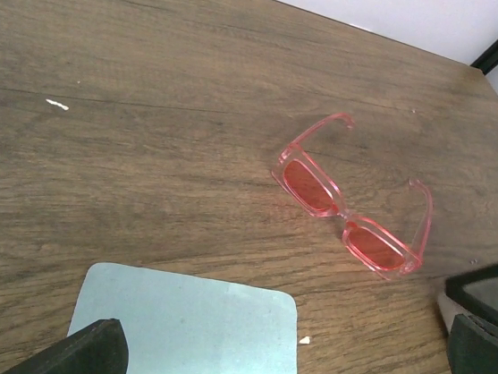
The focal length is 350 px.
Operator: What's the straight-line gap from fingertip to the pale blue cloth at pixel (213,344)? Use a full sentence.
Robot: The separation between the fingertips and the pale blue cloth measures 14.1cm.
